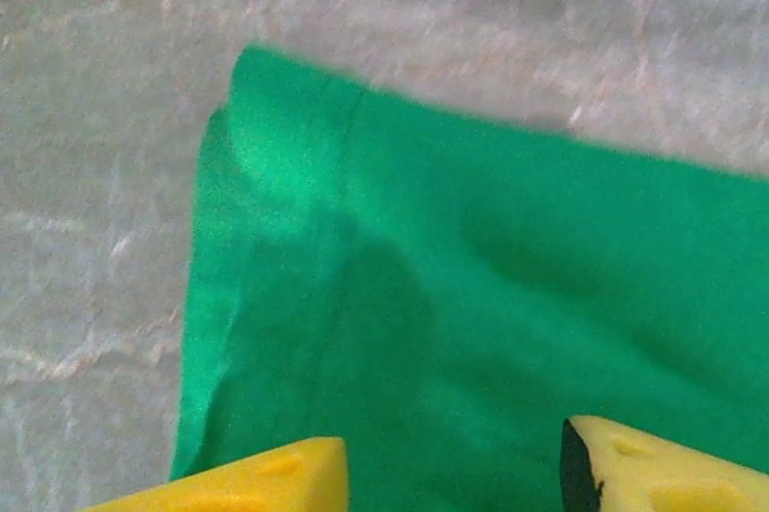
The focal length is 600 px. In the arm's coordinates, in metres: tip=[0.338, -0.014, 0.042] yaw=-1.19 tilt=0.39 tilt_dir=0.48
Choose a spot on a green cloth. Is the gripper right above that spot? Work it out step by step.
Green cloth: pixel (427, 283)
Spot straight below the gripper: (458, 400)
Offset right in the picture ≈ -0.006 m
Offset up in the picture ≈ 0.023 m
Picture right, in the arm's axes = (cos(yaw), sin(yaw)) = (cos(-1.19), sin(-1.19)) = (0.372, -0.928)
Picture up, in the arm's axes = (-sin(yaw), cos(yaw)) = (0.928, 0.372)
Move = offset right · picture right + offset up · picture up = -0.006 · (0.372, -0.928) + 0.023 · (0.928, 0.372) = (0.019, 0.014) m
Goal = tip + move = (0.338, -0.014) + (0.019, 0.014) = (0.357, 0.000) m
Distance to move = √(0.019² + 0.014²) = 0.024 m
Lined up (within 0.02 m)? 0.024 ≥ 0.02, so no
